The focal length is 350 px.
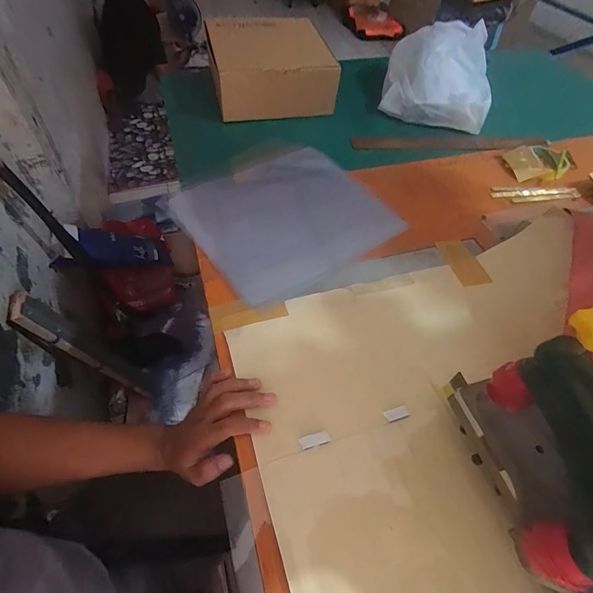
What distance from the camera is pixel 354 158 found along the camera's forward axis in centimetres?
73.7

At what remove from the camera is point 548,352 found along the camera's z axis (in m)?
0.27

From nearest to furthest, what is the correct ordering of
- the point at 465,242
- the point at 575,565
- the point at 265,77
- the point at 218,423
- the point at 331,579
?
the point at 575,565, the point at 331,579, the point at 218,423, the point at 465,242, the point at 265,77

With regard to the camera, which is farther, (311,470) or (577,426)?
(311,470)

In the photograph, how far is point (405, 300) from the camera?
500 mm

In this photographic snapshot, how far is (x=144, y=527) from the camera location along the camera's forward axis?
1.539ft

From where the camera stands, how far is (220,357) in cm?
44.2

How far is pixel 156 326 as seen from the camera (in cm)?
137.0

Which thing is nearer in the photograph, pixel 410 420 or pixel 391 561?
pixel 391 561

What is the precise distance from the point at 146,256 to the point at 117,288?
6.04 inches

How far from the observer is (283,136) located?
2.474ft

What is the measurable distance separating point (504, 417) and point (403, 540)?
0.500ft

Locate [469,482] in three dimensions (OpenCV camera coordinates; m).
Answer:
(0.184, 0.198, 0.369)

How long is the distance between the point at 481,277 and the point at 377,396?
267mm

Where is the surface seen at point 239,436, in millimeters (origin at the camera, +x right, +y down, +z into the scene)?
(-63, 152, 379)

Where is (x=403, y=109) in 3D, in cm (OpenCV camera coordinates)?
(24.9, -43.6, 81.0)

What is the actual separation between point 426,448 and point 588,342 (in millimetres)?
217

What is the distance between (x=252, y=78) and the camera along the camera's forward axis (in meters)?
0.73

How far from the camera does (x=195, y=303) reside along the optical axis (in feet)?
4.86

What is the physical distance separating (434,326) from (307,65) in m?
0.57

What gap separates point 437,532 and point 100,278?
3.565 ft

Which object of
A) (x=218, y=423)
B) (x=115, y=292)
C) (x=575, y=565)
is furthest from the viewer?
(x=115, y=292)

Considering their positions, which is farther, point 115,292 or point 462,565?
point 115,292
